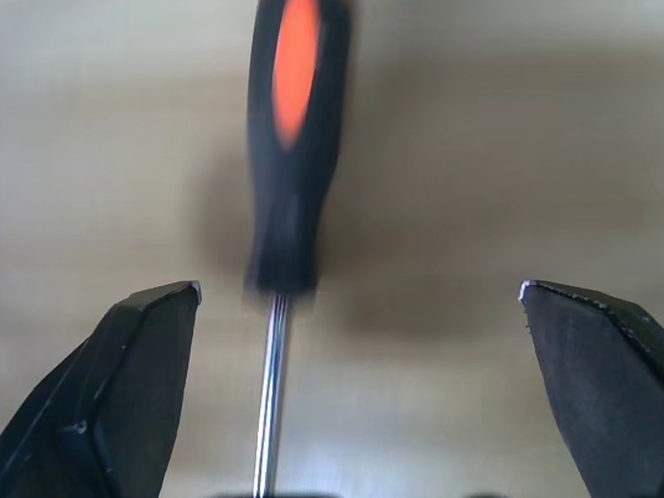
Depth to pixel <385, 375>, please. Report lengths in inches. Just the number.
5.5

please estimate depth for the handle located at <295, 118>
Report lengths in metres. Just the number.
0.127

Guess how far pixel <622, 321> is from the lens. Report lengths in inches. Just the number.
3.0

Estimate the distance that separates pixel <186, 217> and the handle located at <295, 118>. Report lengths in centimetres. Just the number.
4.7

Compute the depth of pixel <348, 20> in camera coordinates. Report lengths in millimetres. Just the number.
128

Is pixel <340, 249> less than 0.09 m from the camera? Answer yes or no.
No

